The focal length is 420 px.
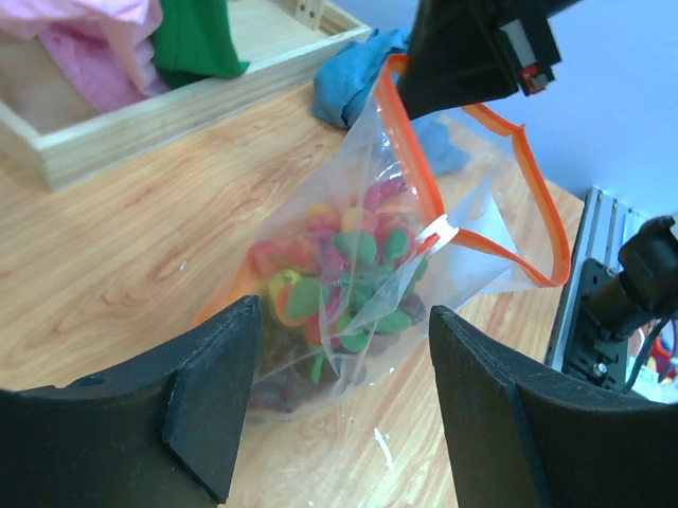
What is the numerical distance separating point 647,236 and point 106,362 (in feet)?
1.703

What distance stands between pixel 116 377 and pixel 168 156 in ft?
1.430

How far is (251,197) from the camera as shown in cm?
46.2

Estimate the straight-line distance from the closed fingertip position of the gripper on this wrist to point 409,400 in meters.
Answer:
0.257

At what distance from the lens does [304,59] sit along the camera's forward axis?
59.8 cm

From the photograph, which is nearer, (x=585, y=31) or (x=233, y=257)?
(x=233, y=257)

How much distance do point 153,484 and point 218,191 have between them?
0.412 metres

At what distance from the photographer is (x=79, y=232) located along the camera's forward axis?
0.373m

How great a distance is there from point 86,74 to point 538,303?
1.928ft

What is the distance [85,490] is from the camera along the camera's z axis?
0.056m

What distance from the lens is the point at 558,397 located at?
0.067 metres

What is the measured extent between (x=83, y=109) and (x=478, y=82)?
43.3 cm

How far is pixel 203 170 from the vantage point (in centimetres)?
46.4

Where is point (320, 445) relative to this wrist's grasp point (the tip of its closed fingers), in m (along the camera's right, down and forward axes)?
(-0.019, 0.130, 0.178)

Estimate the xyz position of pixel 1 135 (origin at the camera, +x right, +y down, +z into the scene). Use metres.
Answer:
(-0.317, -0.112, 0.376)

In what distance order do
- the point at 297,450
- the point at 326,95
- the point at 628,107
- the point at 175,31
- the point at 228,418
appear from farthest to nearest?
1. the point at 628,107
2. the point at 326,95
3. the point at 175,31
4. the point at 297,450
5. the point at 228,418

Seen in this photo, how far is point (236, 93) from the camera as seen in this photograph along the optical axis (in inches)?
20.41

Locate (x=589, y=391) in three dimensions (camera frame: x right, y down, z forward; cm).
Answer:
(4.4, 2.4, 7.3)

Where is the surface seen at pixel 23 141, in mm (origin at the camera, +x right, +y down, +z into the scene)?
(-280, -102, 356)

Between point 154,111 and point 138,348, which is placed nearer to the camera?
point 138,348

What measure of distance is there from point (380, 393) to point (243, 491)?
138 millimetres

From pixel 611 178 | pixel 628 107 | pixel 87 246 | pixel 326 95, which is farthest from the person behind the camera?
pixel 611 178

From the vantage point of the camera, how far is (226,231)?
0.424 metres

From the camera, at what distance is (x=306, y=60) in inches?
23.73

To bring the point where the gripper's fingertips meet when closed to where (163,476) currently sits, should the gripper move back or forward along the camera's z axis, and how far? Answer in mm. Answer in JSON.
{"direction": "back", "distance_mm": 76}

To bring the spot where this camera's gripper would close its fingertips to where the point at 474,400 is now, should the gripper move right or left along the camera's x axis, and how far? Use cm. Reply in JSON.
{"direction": "right", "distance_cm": 3.0}

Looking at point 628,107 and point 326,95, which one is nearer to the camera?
point 326,95
